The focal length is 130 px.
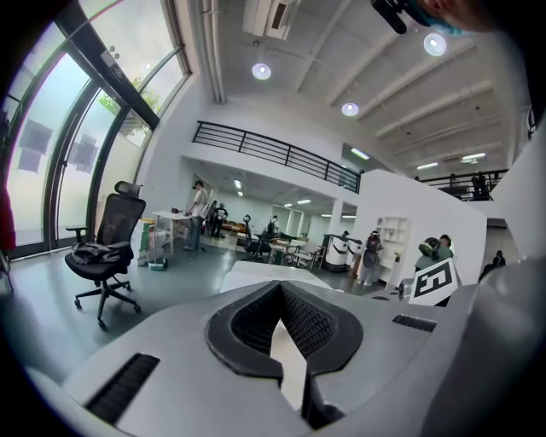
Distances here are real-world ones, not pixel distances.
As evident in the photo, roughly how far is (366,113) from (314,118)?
2.280 m

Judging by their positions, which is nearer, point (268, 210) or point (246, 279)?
point (246, 279)

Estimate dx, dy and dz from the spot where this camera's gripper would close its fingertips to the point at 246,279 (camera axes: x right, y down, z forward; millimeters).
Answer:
(-183, 312, 595)

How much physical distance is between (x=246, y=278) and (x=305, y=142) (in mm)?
4626

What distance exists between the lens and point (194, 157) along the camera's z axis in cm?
319.1

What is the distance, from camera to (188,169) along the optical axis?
3694 millimetres

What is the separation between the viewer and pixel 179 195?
141.18 inches

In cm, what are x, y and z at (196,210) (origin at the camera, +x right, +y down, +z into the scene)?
(-176.2, -15.7, 260.5)

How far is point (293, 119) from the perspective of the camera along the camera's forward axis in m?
3.921

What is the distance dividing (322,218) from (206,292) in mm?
6849

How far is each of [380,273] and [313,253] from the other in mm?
2140

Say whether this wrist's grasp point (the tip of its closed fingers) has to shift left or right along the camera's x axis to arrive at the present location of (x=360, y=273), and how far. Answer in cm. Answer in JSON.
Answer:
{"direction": "right", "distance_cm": 218.6}

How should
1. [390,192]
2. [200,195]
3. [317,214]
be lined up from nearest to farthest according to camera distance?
[200,195], [390,192], [317,214]

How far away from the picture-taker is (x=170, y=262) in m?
1.761

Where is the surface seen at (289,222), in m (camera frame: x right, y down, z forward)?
(0.823, 0.295, 7.690)

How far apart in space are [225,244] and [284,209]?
449.2 centimetres

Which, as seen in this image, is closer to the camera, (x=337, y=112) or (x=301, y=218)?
(x=337, y=112)

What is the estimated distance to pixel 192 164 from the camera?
3.873m

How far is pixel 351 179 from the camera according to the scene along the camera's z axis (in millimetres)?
4623

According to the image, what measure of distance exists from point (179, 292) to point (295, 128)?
5183 mm

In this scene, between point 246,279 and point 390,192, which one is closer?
point 246,279

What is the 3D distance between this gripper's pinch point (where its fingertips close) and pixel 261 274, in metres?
0.798

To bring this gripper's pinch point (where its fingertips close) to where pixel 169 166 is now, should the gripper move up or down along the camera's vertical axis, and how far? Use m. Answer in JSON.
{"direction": "up", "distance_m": 1.401}

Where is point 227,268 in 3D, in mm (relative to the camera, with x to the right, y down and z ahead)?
(-936, 985, 2306)

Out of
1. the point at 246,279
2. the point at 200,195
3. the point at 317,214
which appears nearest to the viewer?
the point at 246,279

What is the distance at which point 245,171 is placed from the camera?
405.3 centimetres

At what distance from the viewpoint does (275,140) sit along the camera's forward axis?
377.9cm
